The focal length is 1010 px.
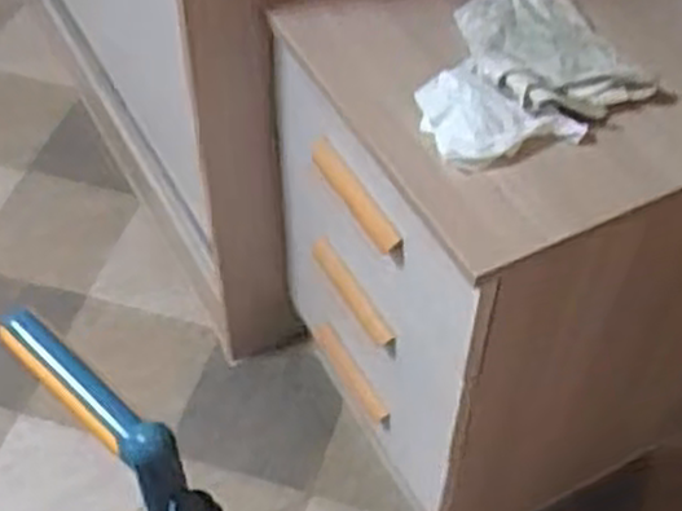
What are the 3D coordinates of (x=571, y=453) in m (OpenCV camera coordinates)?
(0.286, 0.246, 1.244)

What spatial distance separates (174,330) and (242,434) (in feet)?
0.642

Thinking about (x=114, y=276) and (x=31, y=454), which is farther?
(x=114, y=276)

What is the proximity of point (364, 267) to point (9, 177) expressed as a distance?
79.9 centimetres

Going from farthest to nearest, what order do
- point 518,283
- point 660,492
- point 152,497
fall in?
point 660,492 > point 518,283 > point 152,497

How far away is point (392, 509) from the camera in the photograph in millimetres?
1402

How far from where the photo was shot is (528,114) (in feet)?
2.893

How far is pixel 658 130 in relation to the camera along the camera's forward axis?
940mm

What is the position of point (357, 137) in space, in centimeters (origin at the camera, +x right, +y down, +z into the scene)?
(1.7, -11.8, 101.3)

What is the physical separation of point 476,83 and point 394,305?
1.026ft

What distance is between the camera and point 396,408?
3.880ft

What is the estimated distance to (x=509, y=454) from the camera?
1.166 metres

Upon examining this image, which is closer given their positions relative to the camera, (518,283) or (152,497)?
(152,497)

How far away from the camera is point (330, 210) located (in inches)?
44.32

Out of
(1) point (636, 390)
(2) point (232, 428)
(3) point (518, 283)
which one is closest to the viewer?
(3) point (518, 283)

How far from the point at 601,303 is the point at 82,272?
3.072 feet

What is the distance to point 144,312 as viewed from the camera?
5.149 feet

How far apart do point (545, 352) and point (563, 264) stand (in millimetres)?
146

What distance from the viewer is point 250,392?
4.888ft

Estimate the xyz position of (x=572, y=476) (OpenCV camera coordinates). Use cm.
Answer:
(30.2, 28.9, 130.6)

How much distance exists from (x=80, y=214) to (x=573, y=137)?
100.7 centimetres

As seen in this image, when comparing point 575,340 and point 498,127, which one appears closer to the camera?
point 498,127

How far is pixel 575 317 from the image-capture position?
944 millimetres
